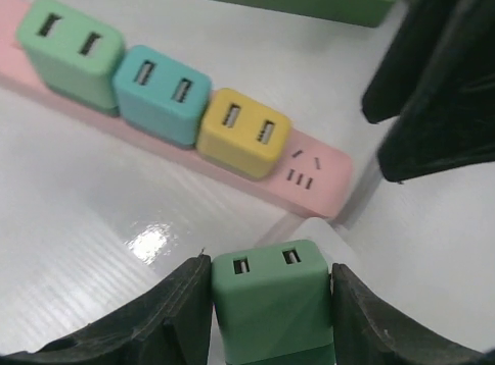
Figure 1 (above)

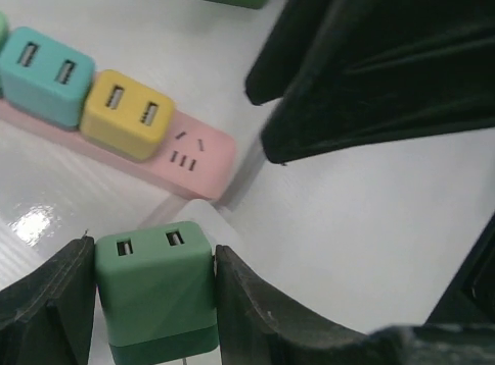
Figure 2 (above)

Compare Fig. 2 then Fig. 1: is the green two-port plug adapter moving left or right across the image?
Right
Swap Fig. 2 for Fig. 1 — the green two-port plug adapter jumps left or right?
Right
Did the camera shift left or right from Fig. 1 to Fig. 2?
Right
